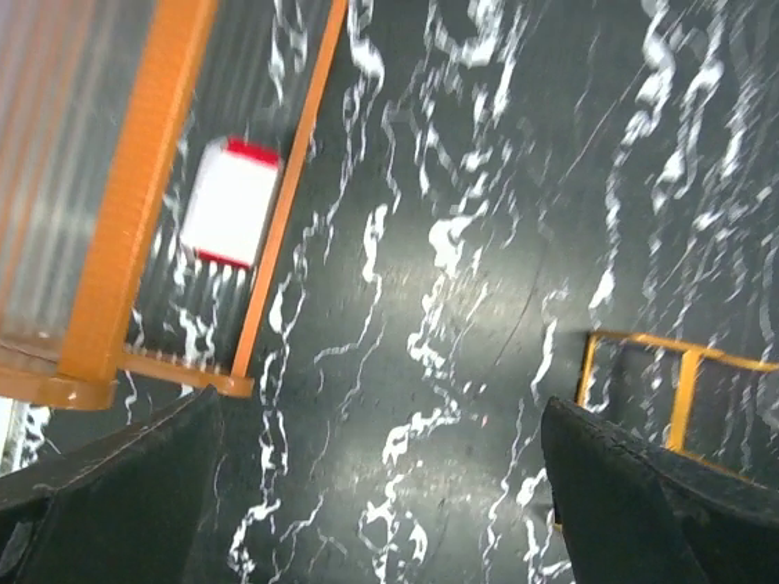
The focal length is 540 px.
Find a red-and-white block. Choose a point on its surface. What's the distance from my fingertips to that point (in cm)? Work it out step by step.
Where the fingertips would meet: pixel (377, 405), depth ≈ 14.9 cm
Red-and-white block: pixel (238, 172), depth ≈ 34.7 cm
Forward = object depth - fingertip depth = 34.7 - 14.9 = 19.8 cm
Right of the fingertips ≈ -9.1 cm
Down from the fingertips ≈ -12.4 cm
Straight-line distance = sqrt(forward^2 + right^2 + down^2) = sqrt(19.8^2 + (-9.1)^2 + (-12.4)^2) = 25.1 cm
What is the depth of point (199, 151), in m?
0.36
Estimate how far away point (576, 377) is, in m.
0.41
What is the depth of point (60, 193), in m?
0.34
